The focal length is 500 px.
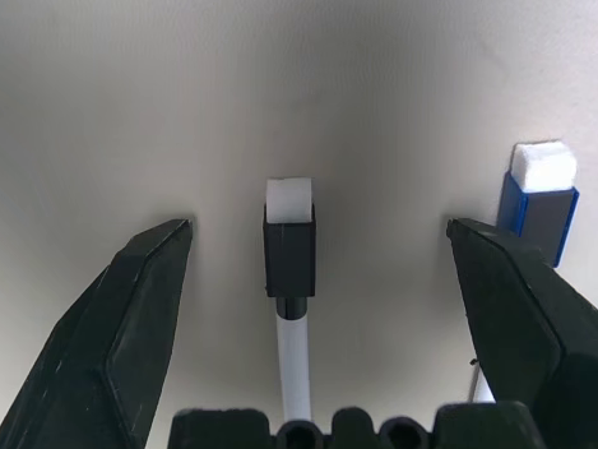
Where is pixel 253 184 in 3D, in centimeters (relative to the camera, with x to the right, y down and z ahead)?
(-1.2, -1.0, 12.6)

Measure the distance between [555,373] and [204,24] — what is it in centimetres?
8.9

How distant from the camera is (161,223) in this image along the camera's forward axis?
12.5cm

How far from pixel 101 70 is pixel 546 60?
0.096 meters

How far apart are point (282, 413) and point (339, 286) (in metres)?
0.057

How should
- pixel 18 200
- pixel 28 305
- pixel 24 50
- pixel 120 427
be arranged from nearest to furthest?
pixel 120 427
pixel 24 50
pixel 18 200
pixel 28 305

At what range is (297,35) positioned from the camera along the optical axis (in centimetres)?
10.3

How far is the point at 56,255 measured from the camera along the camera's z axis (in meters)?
0.139

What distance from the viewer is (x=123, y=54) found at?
0.104m

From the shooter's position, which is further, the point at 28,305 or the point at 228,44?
the point at 28,305

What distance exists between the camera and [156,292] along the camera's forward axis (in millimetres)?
98

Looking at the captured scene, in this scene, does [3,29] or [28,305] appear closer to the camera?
[3,29]

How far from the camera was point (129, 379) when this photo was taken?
8.3 centimetres

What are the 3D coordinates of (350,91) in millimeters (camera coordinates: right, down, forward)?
(11, -30, 111)

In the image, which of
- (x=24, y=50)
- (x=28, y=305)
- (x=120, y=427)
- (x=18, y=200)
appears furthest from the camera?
(x=28, y=305)

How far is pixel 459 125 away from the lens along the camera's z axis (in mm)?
117

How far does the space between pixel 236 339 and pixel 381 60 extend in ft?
0.321

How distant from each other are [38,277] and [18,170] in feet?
0.121

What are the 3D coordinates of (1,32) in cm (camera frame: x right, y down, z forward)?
(-6.3, -4.1, 10.0)

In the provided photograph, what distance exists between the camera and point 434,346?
16.6 cm

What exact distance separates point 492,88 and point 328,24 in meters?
0.040

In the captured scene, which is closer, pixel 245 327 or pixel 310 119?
pixel 310 119

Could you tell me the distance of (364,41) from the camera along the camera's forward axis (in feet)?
0.342
